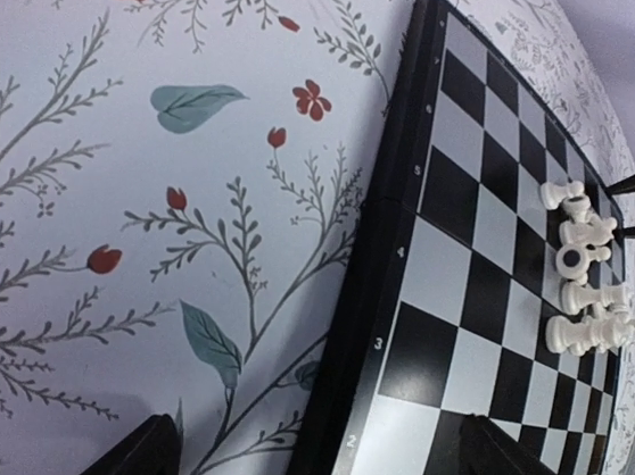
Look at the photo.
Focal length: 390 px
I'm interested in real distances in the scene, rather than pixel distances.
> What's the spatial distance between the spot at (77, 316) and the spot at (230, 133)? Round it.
7 centimetres
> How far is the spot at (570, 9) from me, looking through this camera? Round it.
40 centimetres
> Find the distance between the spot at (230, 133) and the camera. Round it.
12 centimetres
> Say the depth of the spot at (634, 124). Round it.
42 centimetres
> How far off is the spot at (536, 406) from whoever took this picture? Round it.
16 centimetres
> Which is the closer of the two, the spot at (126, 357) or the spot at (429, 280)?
The spot at (126, 357)
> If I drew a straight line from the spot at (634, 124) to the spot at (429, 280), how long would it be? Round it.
55 centimetres
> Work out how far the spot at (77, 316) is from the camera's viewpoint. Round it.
9 centimetres
